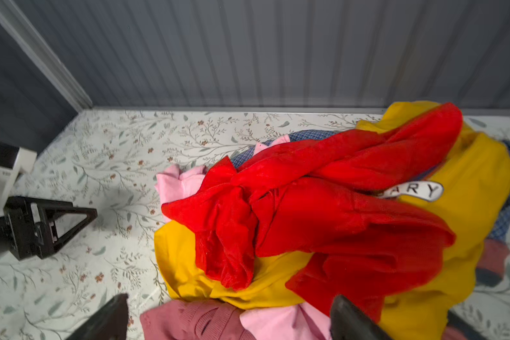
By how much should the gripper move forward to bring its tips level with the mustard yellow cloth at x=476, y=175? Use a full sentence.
For the fingertips to be even with the mustard yellow cloth at x=476, y=175, the arm must advance 12.7 cm.
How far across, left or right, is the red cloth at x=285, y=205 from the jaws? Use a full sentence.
The TCP must translate sideways to align with the red cloth at x=285, y=205, by 6.5 cm right.
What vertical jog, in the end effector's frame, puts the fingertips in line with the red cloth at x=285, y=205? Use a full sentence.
The up/down offset of the red cloth at x=285, y=205 from the tool axis, in the tool frame, is 4.6 cm down.
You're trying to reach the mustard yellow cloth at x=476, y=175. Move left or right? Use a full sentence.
Compared with the jaws, the mustard yellow cloth at x=476, y=175 is off to the right.
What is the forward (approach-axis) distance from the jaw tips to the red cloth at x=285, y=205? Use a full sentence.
Moving straight along its axis, the tool tip reaches the level of the red cloth at x=285, y=205 after 14.7 cm.
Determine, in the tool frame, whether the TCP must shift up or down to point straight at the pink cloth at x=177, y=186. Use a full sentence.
To aim directly at the pink cloth at x=177, y=186, the end effector must shift, in its own frame, down.
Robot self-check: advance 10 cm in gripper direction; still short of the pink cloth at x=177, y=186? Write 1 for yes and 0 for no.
1
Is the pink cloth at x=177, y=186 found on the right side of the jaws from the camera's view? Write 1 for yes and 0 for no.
0
